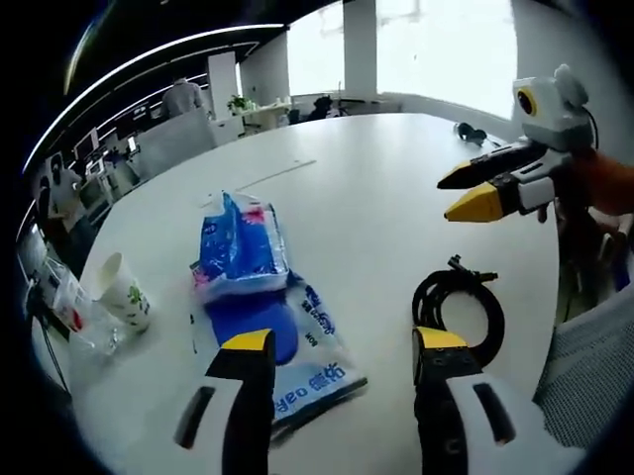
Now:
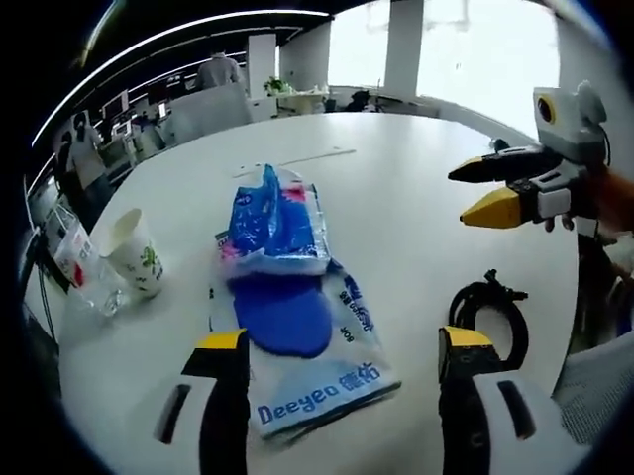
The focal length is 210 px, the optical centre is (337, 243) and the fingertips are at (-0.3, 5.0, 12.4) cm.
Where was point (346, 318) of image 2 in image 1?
[309, 324]
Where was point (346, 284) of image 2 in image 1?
[307, 293]
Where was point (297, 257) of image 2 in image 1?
[258, 276]
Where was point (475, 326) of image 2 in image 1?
[441, 315]
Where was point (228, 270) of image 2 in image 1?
[202, 296]
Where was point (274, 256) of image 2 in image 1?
[236, 278]
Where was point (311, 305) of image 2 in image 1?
[277, 317]
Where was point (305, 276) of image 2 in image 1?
[268, 292]
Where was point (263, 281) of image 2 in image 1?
[233, 302]
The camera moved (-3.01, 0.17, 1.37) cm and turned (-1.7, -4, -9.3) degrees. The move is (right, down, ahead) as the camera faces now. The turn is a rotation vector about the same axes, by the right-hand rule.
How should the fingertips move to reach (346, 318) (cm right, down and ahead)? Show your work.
Same point in image 1: (309, 324)
Lens distortion: too large to triangulate
Depth by eye ≈ 16.1 cm
Right of the camera ≈ 0.7 cm
Down from the camera ≈ 6.0 cm
From the fingertips = (right, down, depth) - fingertips = (0.7, 6.0, 16.1) - (-0.3, 5.0, 12.4) = (1.0, 1.0, 3.7) cm
If I closed now, would that point be between the fingertips? no
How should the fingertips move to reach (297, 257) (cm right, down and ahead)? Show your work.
Same point in image 1: (258, 276)
Lens distortion: too large to triangulate
Depth by eye ≈ 16.8 cm
Right of the camera = (x - centre x) * depth / focal length = (297 - 337) * 16.8 / 210 = -3.2 cm
Down from the camera = (y - centre y) * depth / focal length = (257 - 243) * 16.8 / 210 = 1.1 cm
From the fingertips = (right, down, depth) - fingertips = (-3.2, 1.1, 16.8) - (-0.3, 5.0, 12.4) = (-2.9, -3.9, 4.4) cm
If I closed now, would that point be between the fingertips? no
